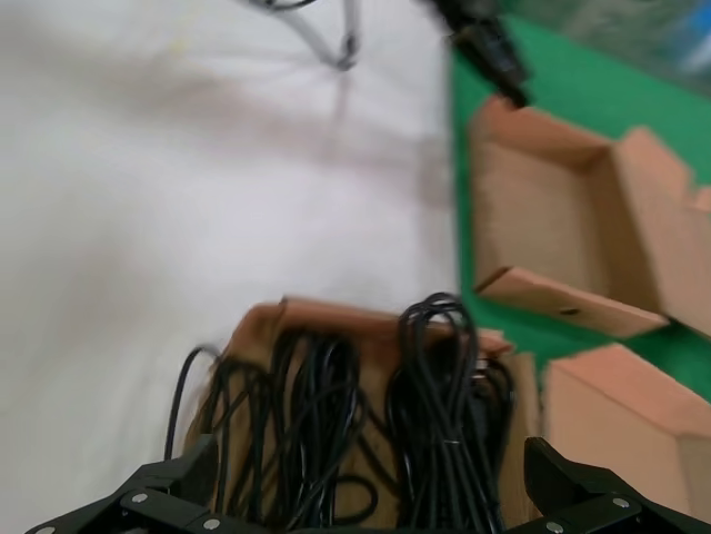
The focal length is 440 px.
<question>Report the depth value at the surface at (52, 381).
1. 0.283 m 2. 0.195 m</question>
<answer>1.</answer>
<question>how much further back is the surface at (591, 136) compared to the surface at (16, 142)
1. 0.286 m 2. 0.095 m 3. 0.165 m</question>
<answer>3.</answer>
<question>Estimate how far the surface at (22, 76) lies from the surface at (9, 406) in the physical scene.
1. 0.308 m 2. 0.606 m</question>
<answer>1.</answer>
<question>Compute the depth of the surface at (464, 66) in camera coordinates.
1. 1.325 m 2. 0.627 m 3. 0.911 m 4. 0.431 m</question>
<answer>2.</answer>
